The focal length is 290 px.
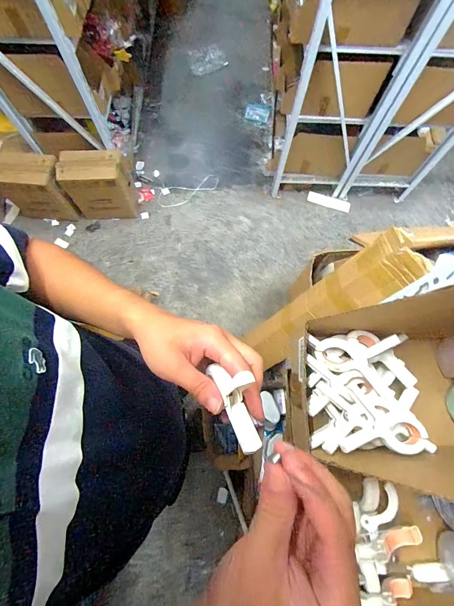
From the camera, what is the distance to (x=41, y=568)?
23.1 centimetres

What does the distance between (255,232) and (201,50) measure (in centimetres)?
158.2

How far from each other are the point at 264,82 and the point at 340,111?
1.207 meters

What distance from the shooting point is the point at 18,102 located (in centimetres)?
135.1

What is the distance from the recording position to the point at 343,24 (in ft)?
3.223

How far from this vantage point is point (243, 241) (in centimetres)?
172.4

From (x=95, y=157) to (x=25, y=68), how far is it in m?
0.401

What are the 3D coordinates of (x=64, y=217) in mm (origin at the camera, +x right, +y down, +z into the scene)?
(-960, -508, 1735)

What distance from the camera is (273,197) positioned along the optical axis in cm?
180.5

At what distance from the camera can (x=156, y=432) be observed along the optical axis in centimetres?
39.3

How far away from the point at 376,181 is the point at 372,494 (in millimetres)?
1816

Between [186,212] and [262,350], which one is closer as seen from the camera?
[262,350]

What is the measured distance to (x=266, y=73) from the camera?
7.109ft

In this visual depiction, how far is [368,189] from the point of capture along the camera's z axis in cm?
179.5

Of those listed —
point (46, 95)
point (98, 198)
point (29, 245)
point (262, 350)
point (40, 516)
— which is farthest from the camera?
point (98, 198)

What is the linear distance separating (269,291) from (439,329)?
131.2cm

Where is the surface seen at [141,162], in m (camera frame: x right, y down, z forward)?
(-0.540, -0.893, 1.853)

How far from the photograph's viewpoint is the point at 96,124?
137.8 cm

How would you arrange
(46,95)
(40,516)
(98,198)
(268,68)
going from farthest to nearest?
1. (268,68)
2. (98,198)
3. (46,95)
4. (40,516)

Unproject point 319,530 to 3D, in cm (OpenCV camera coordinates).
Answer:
(5.0, 12.2, 15.6)

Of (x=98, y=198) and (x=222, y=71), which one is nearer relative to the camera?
(x=98, y=198)

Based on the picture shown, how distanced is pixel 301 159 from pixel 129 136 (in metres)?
0.980

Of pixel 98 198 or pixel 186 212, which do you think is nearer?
pixel 98 198
